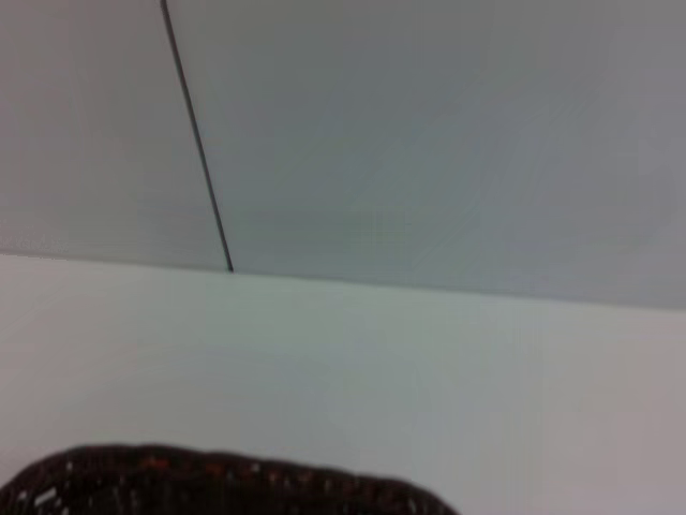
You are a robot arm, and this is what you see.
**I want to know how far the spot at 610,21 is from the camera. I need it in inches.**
Around 13.4 in.

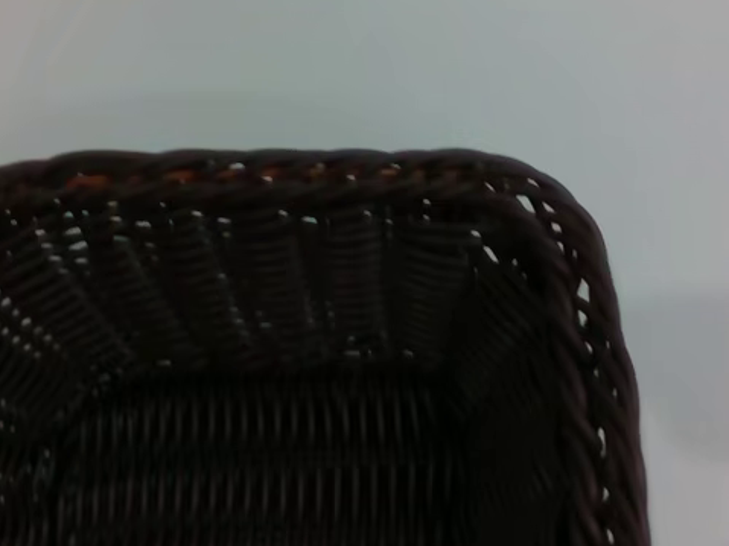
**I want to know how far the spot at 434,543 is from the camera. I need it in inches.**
Around 11.5 in.

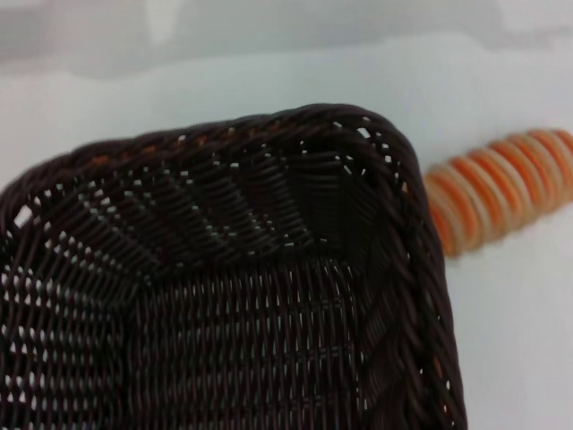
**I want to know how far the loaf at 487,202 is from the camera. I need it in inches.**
Around 14.3 in.

